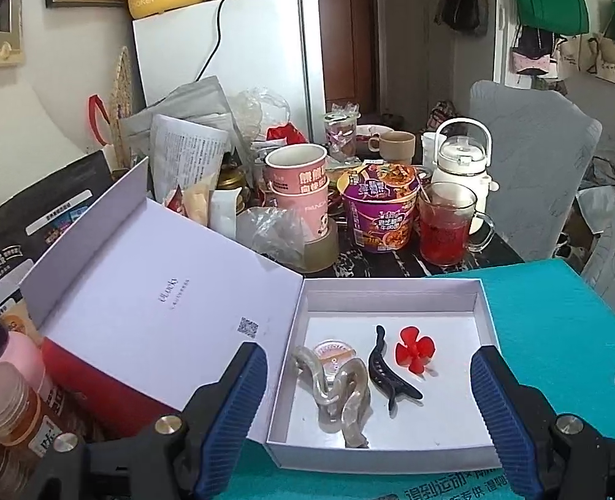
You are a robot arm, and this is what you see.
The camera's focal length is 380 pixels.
Along the camera's viewing axis, the red flower-shaped clip @ (414, 351) is 39.0 centimeters out.
Of the surface at (477, 435) and the small round pink-lidded tin @ (333, 354), the one in front from the camera's view is the surface at (477, 435).
Of the two, the shallow white cardboard box @ (481, 320) and the surface at (561, 87), the farther is the surface at (561, 87).
The vector from the shallow white cardboard box @ (481, 320) to the small round pink-lidded tin @ (333, 354) has a length of 18.0 centimeters.
